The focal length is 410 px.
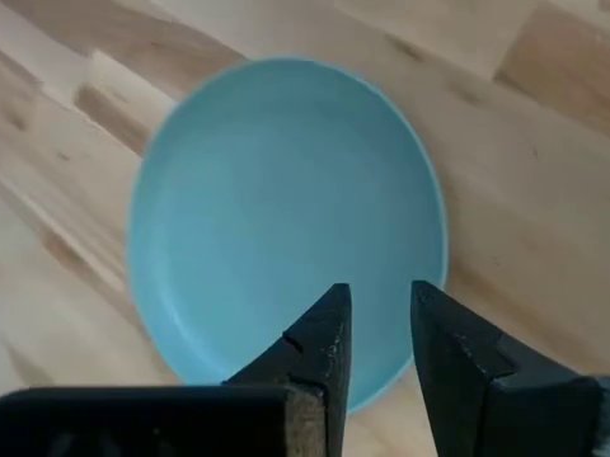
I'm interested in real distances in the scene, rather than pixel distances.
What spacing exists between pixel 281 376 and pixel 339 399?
2.0 centimetres

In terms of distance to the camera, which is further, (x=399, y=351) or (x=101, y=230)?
(x=101, y=230)

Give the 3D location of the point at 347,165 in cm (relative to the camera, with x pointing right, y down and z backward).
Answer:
(2.2, -3.2, -21.0)

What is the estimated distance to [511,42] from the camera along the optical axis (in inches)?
6.97

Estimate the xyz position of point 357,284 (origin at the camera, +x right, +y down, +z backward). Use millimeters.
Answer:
(27, 29, -209)

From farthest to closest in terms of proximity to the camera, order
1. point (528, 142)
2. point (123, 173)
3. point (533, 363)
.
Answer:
point (123, 173)
point (528, 142)
point (533, 363)

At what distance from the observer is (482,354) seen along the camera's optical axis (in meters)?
0.064

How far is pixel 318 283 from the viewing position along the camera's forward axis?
0.220 metres

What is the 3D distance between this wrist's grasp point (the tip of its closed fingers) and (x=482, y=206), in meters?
0.102

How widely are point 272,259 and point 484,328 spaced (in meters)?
0.167

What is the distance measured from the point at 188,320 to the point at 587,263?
215 millimetres

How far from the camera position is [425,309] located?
0.282ft

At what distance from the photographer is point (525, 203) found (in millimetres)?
175

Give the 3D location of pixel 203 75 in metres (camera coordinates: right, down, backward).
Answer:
(-0.061, -0.093, -0.255)

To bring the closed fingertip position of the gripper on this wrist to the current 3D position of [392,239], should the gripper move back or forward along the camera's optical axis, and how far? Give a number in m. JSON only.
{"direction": "forward", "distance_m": 0.092}

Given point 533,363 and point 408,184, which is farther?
point 408,184

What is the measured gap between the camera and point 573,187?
0.545ft

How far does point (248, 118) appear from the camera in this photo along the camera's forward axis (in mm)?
237

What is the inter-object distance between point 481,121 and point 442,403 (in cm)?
14.5

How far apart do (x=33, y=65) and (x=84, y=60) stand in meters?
0.056

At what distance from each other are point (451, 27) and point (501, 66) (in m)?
0.031

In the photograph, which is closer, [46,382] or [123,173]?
[123,173]

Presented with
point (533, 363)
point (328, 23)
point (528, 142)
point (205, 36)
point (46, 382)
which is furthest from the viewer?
point (46, 382)

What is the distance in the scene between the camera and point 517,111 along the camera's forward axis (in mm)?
176

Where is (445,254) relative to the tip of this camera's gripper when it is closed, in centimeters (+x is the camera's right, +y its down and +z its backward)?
(4.2, -0.7, -7.2)

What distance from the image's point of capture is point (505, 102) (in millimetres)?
179

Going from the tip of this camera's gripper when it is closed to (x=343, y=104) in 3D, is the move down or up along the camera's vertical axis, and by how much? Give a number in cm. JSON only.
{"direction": "up", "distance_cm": 8.0}
